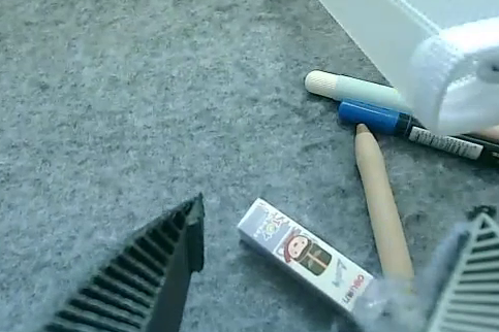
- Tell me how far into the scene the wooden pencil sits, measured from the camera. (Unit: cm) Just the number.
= 18.8
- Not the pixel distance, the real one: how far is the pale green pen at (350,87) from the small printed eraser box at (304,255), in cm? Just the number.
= 8.5
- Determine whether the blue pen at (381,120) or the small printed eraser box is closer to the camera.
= small printed eraser box
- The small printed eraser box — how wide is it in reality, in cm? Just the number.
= 1.7
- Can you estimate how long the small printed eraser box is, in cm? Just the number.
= 5.0
